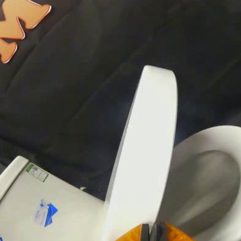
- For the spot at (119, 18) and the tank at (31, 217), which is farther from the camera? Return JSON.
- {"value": "spot at (119, 18)"}
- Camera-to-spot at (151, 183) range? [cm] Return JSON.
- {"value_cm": 13.5}
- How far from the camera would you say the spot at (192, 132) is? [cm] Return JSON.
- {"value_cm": 101.5}
